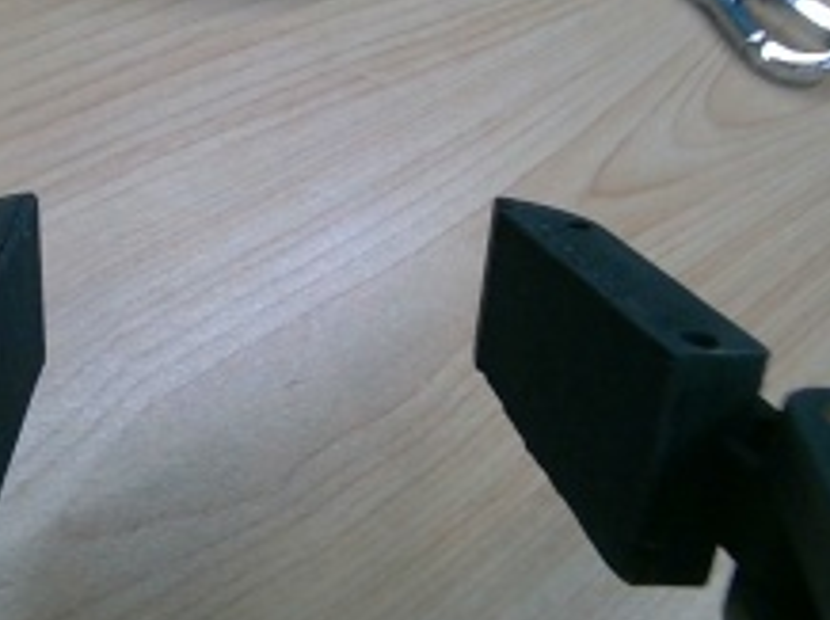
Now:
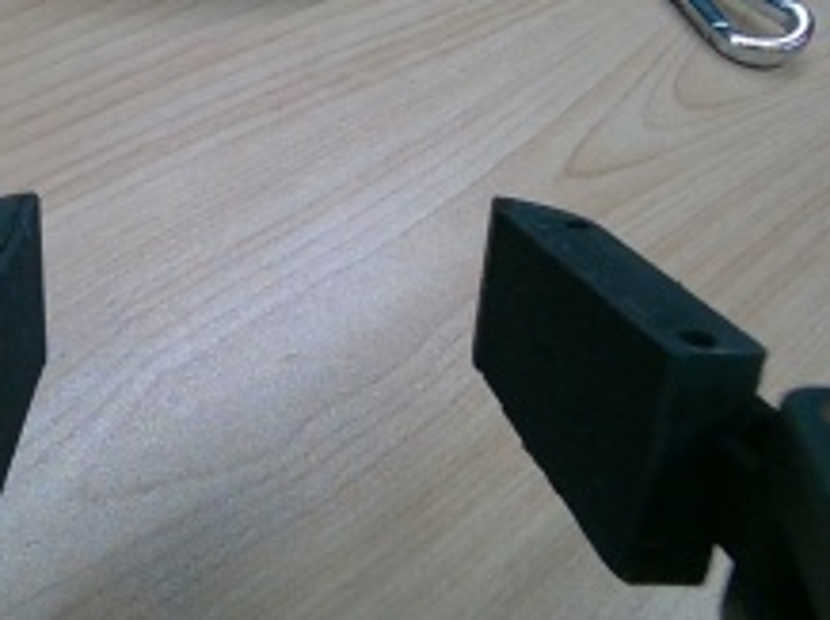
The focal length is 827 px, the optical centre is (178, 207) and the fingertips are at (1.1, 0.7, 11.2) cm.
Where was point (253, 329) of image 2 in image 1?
[255, 350]
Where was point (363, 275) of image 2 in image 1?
[373, 296]
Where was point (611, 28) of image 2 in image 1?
[640, 37]
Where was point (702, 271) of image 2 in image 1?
[735, 303]
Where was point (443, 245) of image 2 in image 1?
[460, 266]
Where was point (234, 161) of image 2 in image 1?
[239, 165]
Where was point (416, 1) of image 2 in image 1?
out of view
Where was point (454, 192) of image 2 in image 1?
[473, 207]
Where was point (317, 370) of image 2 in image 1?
[323, 399]
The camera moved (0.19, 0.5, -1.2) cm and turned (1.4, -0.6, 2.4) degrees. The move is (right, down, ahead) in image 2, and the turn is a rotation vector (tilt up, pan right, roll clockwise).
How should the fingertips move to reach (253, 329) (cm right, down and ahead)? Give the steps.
Same point in image 1: (255, 350)
Lens distortion: small
Corrected for the turn = (255, 350) rotated by (-1.4, 0.6, -2.4) degrees = (270, 368)
Disparity in y = 368 − 329 = 39 px
Pixels from centre = 368 − 207 = 161 px
Depth = (focal length × move down − pixels from centre × move ahead) ÷ disparity = (827 × 0.5 − 161 × (-1.2)) ÷ 39 = (413.5 − (-193.2)) ÷ 39 = 606.7 ÷ 39 = 15.6 cm
Right of the camera = (x − centre x) × depth ÷ focal length = (253 − 178) × 15.6 ÷ 827 = 1.4 cm
Down from the camera = (y − centre y) × depth ÷ focal length = (329 − 207) × 15.6 ÷ 827 = 2.3 cm
Offset = (right, down, depth) − fingertips = (1.4, 2.3, 15.6) − (1.1, 0.7, 11.2) = (0.3, 1.6, 4.4) cm
Would the fingertips close on that exact spot? no
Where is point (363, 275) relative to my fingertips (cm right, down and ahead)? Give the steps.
Same point in image 1: (373, 296)
Lens distortion: small
Corrected for the turn = (373, 296) rotated by (-1.4, 0.6, -2.4) degrees = (387, 308)
Disparity in y = 308 − 275 = 33 px
Pixels from centre = 308 − 207 = 101 px
Depth = (focal length × move down − pixels from centre × move ahead) ÷ disparity = (827 × 0.5 − 101 × (-1.2)) ÷ 33 = (413.5 − (-121.2)) ÷ 33 = 534.7 ÷ 33 = 16.2 cm
Right of the camera = (x − centre x) × depth ÷ focal length = (363 − 178) × 16.2 ÷ 827 = 3.6 cm
Down from the camera = (y − centre y) × depth ÷ focal length = (275 − 207) × 16.2 ÷ 827 = 1.3 cm
Offset = (right, down, depth) − fingertips = (3.6, 1.3, 16.2) − (1.1, 0.7, 11.2) = (2.5, 0.6, 5.0) cm
Would the fingertips close on that exact spot? no
